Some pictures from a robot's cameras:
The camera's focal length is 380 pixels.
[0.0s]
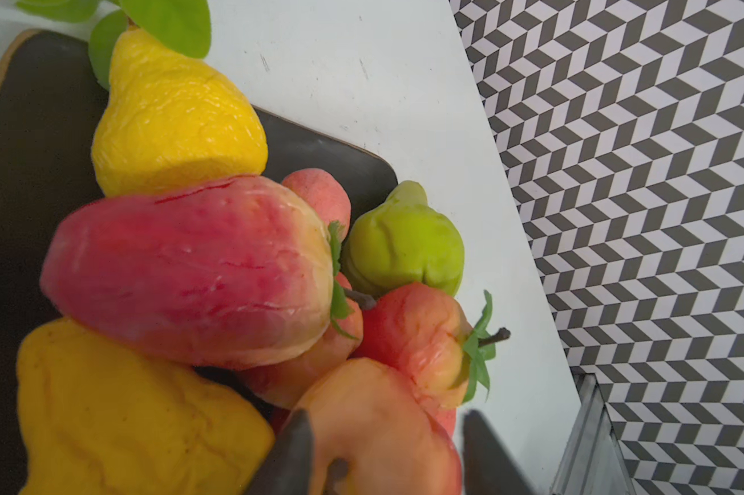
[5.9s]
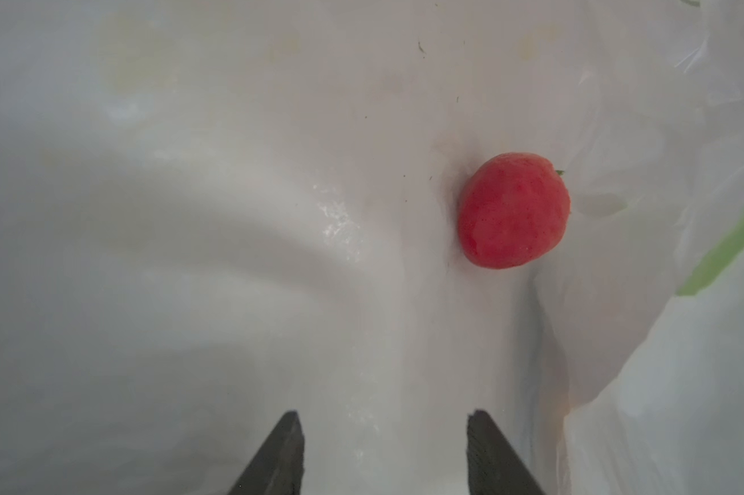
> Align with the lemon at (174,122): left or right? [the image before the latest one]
left
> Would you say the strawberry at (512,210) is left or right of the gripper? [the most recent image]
right
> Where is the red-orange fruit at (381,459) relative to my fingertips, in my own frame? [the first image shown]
0.3 cm right, 1.7 cm down and 0.4 cm forward
